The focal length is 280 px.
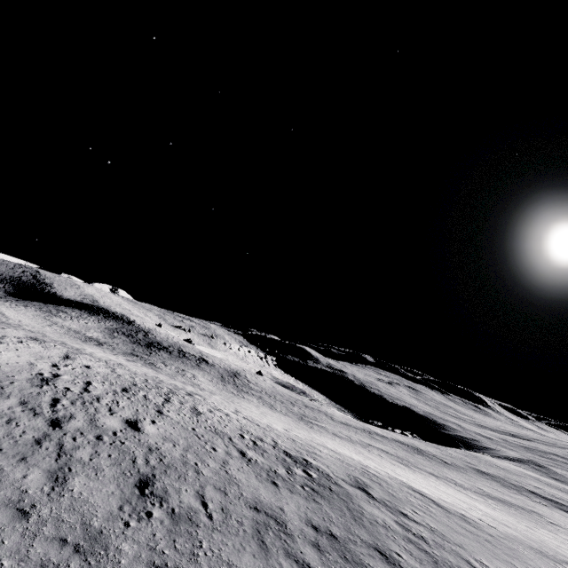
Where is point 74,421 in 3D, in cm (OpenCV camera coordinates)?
(-886, 581, 1204)

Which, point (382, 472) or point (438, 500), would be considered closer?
point (438, 500)

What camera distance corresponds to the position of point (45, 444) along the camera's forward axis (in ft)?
32.6

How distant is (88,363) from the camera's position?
2156 cm

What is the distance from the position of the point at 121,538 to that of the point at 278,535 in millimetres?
4720

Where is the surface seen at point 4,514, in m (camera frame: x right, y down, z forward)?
(-6.71, 5.54, 6.83)

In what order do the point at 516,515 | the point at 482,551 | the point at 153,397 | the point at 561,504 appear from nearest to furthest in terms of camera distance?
the point at 482,551 → the point at 153,397 → the point at 516,515 → the point at 561,504

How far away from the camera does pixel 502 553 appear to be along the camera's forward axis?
13.4m

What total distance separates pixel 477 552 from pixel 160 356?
5768 centimetres

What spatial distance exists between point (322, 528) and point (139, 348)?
2392 inches

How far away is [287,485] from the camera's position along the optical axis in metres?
12.7

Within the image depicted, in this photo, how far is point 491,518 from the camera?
64.8 ft

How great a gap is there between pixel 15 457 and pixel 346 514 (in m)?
12.1

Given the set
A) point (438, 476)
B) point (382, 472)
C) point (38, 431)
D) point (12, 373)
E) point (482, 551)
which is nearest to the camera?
point (38, 431)

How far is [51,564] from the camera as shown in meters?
6.03

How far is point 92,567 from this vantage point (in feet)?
20.5

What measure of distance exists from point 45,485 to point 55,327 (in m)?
58.4

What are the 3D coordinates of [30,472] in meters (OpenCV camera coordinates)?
(-7.51, 5.59, 8.42)

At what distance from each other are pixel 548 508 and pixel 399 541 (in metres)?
40.2

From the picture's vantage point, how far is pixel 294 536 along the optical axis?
30.8 ft

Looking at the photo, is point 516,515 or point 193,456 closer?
point 193,456

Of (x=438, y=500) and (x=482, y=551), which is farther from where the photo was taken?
(x=438, y=500)

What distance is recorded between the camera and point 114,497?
8531mm
